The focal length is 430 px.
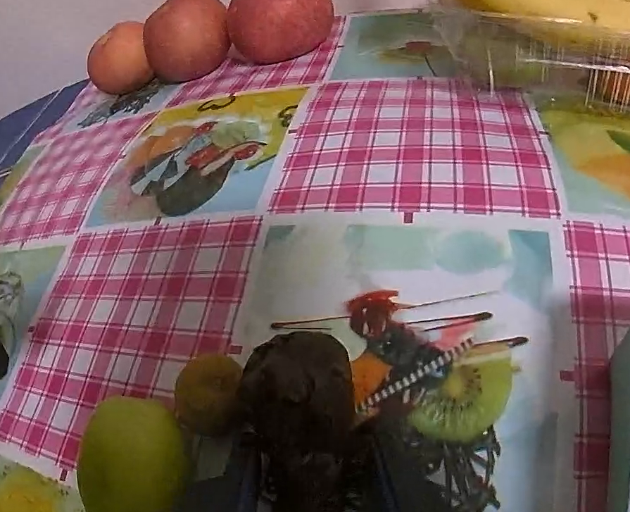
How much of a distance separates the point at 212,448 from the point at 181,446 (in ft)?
0.040

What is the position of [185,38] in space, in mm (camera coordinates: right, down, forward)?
(-92, -163, 279)

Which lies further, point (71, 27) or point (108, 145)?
point (71, 27)

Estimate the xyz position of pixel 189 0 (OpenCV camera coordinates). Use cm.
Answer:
(-9.1, -19.6, 27.4)

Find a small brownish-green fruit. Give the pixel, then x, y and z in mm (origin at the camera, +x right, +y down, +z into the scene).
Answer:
(210, 392), at (-31, 39, 119)

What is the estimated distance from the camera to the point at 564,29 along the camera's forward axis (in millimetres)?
151

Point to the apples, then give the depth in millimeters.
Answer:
[280,15], 254 millimeters

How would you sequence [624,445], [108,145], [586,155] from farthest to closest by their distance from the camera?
[108,145]
[586,155]
[624,445]

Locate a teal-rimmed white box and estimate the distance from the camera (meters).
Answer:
[627, 413], 0.082 meters

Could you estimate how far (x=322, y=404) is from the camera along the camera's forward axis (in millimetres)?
99

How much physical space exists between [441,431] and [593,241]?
3.52 inches

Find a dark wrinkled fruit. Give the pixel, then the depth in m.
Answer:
[303, 413], 0.098 m

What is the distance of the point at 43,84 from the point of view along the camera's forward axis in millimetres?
435

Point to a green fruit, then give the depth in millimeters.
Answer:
(131, 467), 97 millimeters

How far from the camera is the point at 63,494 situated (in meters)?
0.126

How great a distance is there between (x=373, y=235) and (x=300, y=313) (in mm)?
40

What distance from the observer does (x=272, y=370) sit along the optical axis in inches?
4.11

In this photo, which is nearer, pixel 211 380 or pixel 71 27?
pixel 211 380

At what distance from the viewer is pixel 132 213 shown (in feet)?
0.693

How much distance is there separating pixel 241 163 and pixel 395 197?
82mm

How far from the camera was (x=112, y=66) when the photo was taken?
1.012 feet

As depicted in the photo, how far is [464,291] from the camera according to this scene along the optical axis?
13.9 cm

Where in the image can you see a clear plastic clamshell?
(593, 60)
